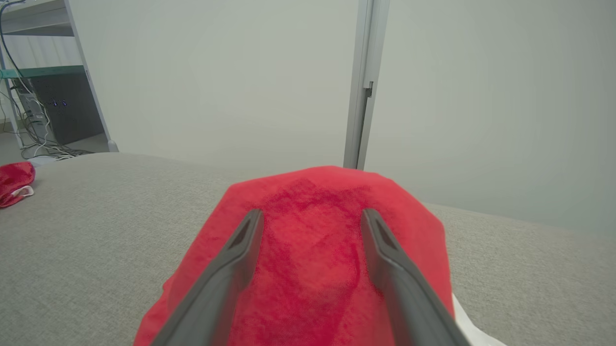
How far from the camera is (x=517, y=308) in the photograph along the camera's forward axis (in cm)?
17.9

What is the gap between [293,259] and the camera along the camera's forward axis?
9.5 centimetres

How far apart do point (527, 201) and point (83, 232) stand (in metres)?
0.790

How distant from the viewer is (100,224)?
0.256 metres

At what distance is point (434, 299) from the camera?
6.2cm

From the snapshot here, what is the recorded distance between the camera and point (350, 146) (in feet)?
2.216

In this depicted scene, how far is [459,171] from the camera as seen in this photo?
0.574 meters

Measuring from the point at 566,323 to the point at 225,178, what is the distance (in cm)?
41.4

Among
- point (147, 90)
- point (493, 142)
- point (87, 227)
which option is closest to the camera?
point (87, 227)

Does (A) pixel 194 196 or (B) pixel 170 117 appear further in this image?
(B) pixel 170 117

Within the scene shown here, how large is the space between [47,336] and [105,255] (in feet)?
0.251

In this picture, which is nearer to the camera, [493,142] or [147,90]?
[493,142]

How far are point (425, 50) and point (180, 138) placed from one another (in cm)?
77.4

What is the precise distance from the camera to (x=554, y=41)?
43.8cm

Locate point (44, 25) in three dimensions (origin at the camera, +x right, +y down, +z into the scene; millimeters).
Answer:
(-1177, -666, 1060)

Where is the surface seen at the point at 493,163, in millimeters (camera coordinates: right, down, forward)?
(416, -22, 540)

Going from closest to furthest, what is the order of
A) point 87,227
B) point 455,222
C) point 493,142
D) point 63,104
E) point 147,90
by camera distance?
point 87,227 → point 455,222 → point 493,142 → point 147,90 → point 63,104

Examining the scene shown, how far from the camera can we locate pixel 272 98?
0.695 meters

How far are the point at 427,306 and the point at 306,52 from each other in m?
0.656

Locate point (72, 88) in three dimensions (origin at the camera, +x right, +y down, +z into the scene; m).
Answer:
(-1.566, -0.562, 1.598)

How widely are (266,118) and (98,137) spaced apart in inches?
68.55

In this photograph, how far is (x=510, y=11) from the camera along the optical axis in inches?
17.75

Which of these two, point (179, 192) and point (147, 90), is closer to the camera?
point (179, 192)
